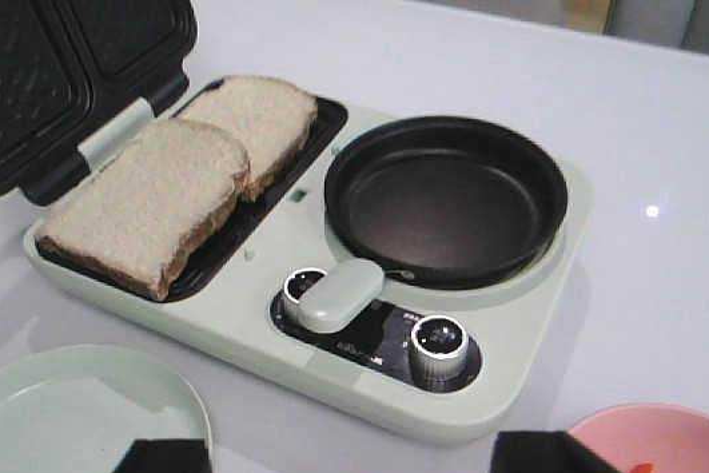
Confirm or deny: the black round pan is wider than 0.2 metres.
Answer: no
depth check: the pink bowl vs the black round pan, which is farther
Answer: Between the pink bowl and the black round pan, the one lying at greater depth is the black round pan.
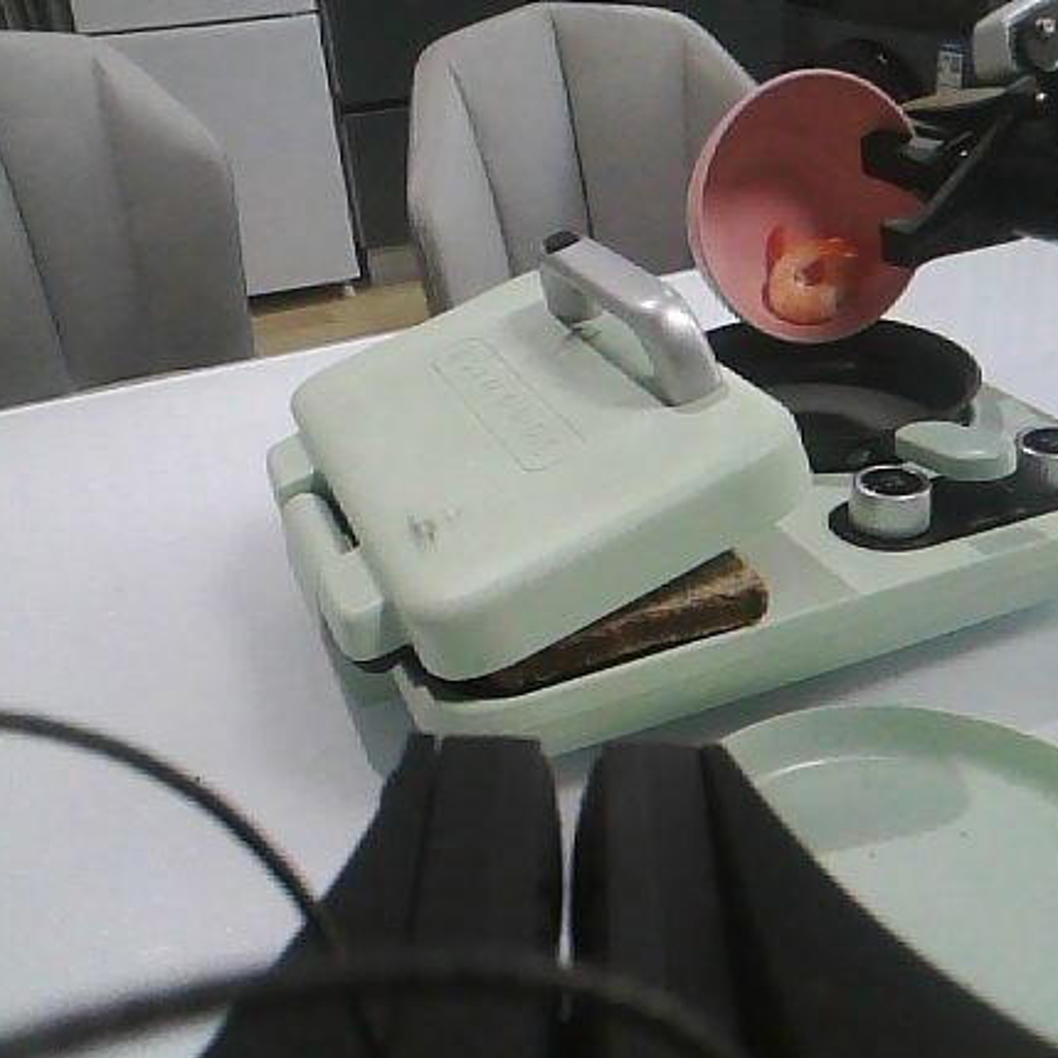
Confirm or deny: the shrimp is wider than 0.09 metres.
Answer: no
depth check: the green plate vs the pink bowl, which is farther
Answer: Between the green plate and the pink bowl, the one lying at greater depth is the pink bowl.
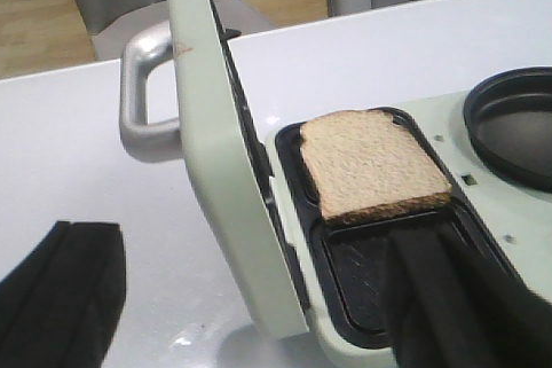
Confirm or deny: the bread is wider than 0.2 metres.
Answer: no
